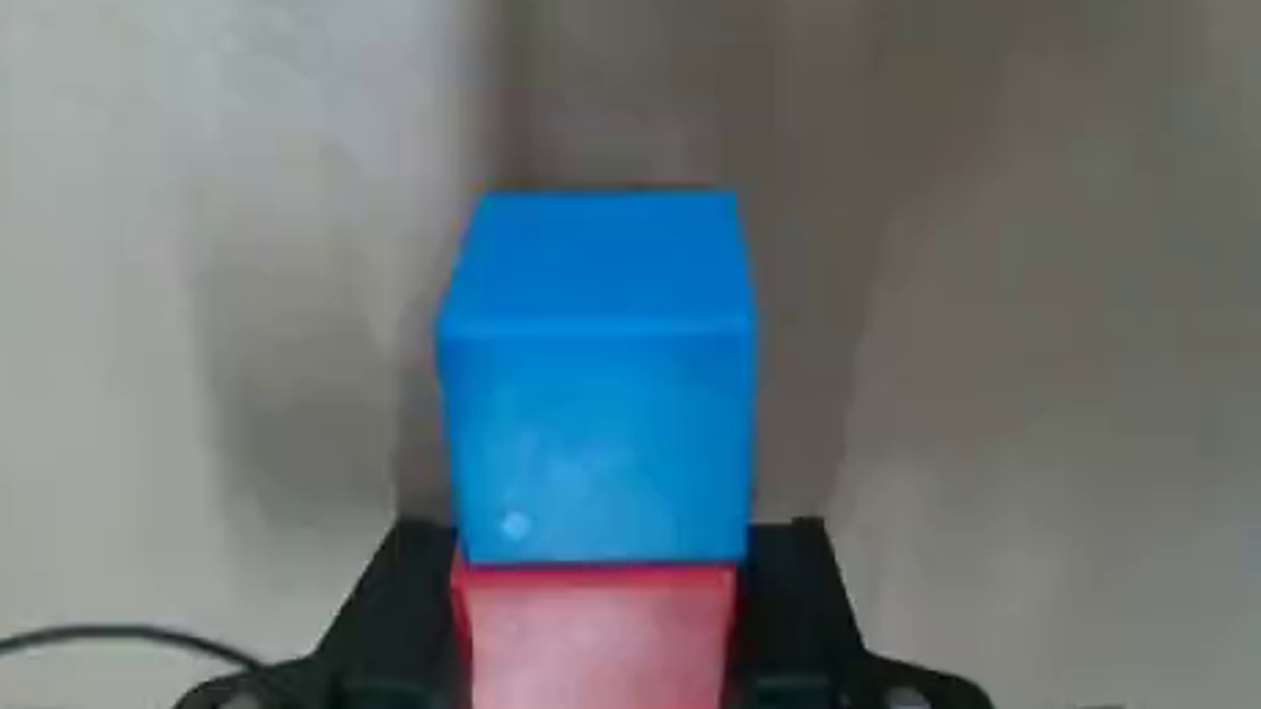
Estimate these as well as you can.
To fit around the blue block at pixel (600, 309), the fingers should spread 3cm.
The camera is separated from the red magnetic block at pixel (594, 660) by 12cm.
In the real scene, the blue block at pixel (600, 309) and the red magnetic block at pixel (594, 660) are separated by 4cm, point to point.
